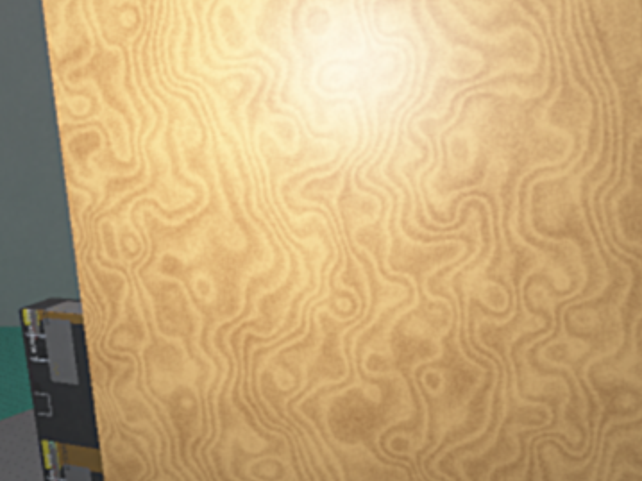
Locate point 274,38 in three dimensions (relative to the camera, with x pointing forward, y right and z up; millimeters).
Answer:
(408, -21, 94)

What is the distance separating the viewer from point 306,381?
1.439 feet

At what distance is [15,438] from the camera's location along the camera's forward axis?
901 mm

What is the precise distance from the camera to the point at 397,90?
0.39 metres

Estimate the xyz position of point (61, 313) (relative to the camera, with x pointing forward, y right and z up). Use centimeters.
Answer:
(71.2, -20.9, -6.0)

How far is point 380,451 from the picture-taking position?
1.417 feet

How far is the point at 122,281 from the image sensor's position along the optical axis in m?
0.47

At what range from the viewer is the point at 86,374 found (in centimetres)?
71.4

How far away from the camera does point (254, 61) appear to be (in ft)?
1.36

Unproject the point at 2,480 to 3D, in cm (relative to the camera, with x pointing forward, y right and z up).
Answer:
(80.9, -29.3, -22.2)

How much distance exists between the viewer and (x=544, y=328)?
389 mm

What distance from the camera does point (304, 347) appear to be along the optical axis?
17.13 inches
